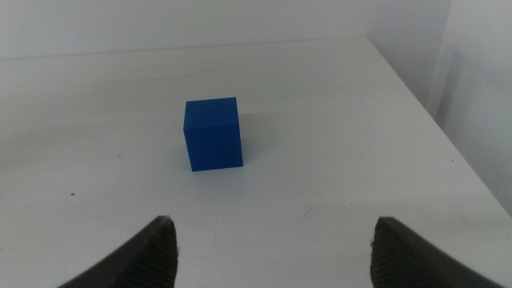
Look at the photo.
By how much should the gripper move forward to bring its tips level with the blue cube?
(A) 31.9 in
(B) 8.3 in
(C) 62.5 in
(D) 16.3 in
B
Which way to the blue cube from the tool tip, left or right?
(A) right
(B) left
B
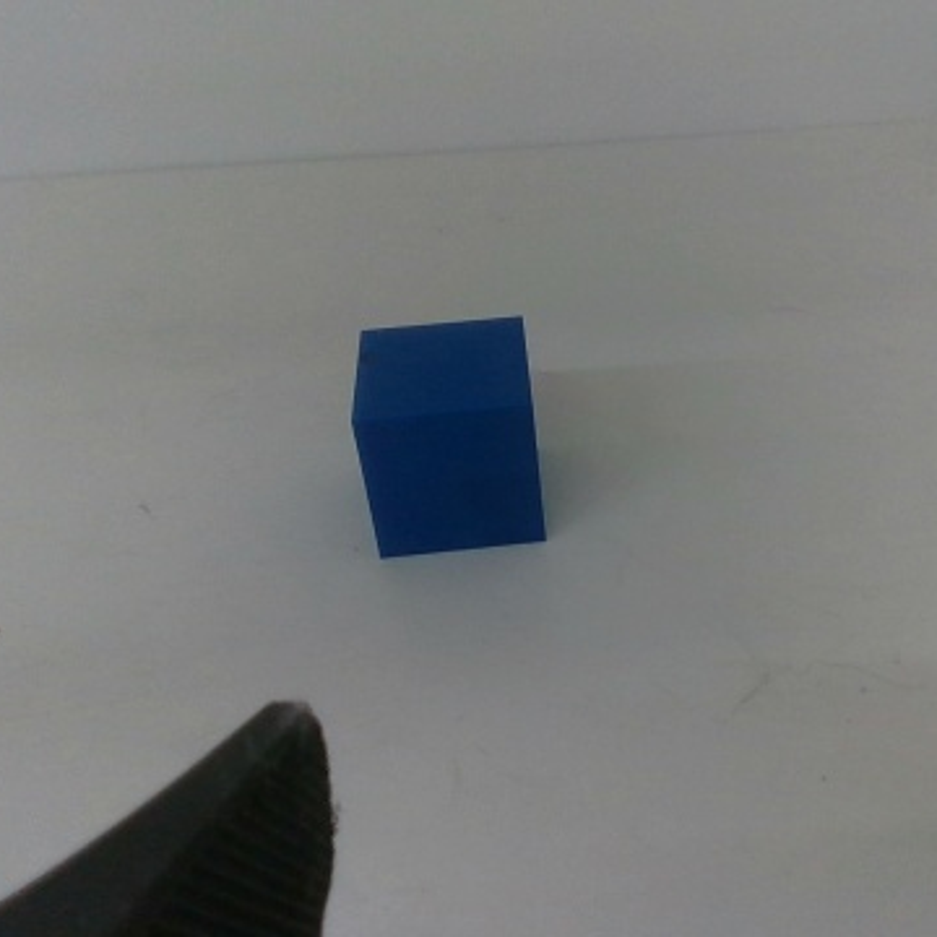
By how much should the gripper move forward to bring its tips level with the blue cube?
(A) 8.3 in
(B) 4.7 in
A
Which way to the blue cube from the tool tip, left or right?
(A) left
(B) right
A
